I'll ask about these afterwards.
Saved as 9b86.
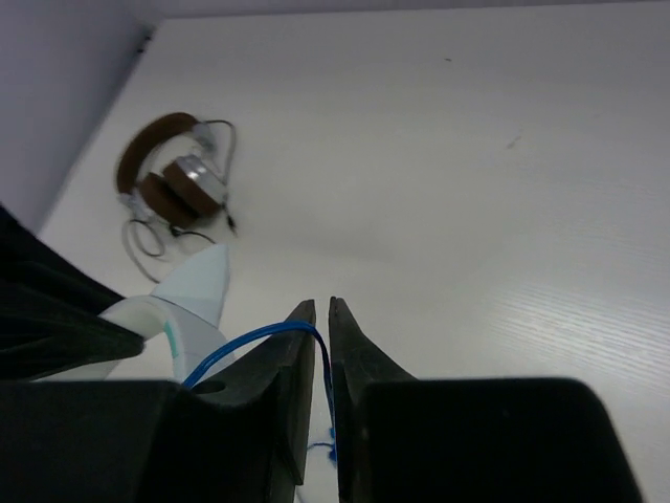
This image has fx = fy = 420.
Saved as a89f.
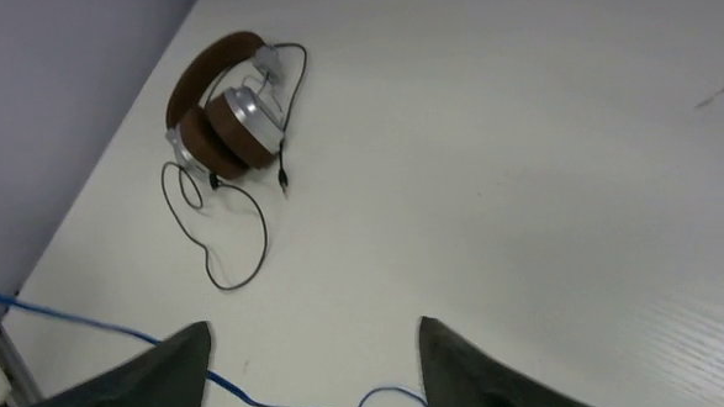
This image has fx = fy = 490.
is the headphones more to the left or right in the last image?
left

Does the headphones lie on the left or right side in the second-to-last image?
left

